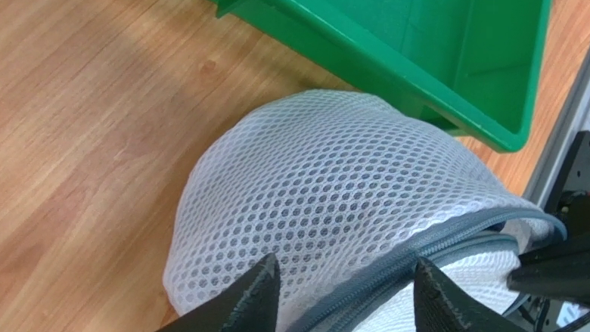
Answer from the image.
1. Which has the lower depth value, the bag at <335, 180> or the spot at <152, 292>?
the bag at <335, 180>
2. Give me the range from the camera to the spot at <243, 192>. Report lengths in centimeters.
approximately 18.8cm
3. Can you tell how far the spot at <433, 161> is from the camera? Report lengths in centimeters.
approximately 17.4cm
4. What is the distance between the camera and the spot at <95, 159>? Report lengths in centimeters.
approximately 22.0cm
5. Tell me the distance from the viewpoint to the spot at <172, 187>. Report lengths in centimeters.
approximately 23.8cm
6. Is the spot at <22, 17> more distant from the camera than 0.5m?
no
